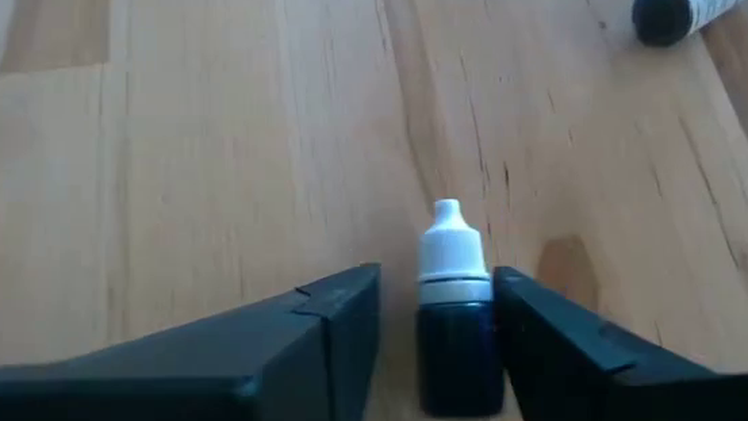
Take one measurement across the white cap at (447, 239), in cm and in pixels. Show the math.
Physical size ≈ 1.3 cm
Edge pixels: (420, 241), (480, 238)
Apparent size = √((480 − 420)² + (241 − 238)²) = 60 px
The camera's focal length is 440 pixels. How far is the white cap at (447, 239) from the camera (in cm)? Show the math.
Depth = focal length × physical size / apparent size = 440 × 1.3 / 60 = 9.5 cm
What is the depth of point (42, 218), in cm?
10.5
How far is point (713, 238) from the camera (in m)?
0.116
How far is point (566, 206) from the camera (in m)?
0.115
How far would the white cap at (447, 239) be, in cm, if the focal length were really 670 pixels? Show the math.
Depth = focal length × physical size / apparent size = 670 × 1.3 / 60 = 14.5 cm
